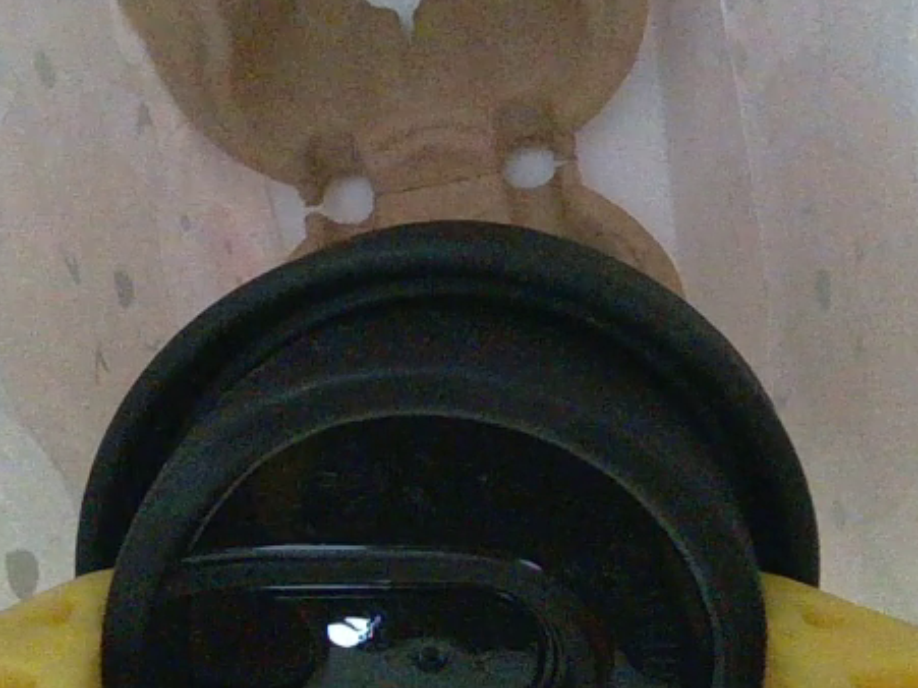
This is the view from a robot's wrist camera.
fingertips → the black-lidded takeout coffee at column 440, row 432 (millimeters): 29
